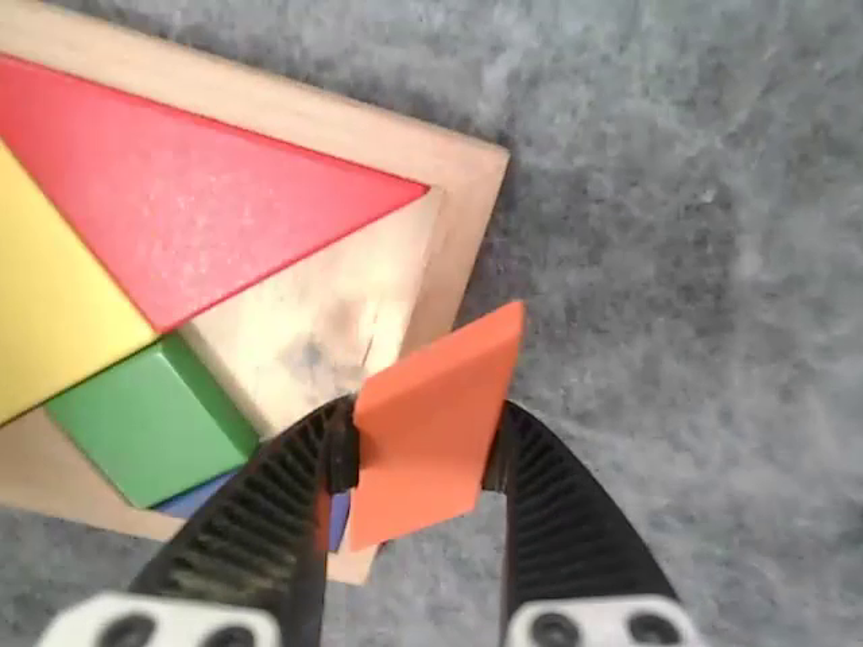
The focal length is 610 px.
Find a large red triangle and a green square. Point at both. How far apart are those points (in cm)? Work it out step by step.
Large red triangle: at (193, 208), depth: about 12.4 cm
Green square: at (154, 421), depth: about 14.4 cm
Gap in the image plane: about 5.0 cm
Depth gap = 14.4 - 12.4 = 2.0 cm
Straight-line distance = sqrt(gap in the image plane^2 + depth gap^2) = sqrt(5.0^2 + 2.0^2) = 5.4 cm
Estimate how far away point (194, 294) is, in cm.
13.1
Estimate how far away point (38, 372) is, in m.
0.140
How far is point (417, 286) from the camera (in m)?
0.134
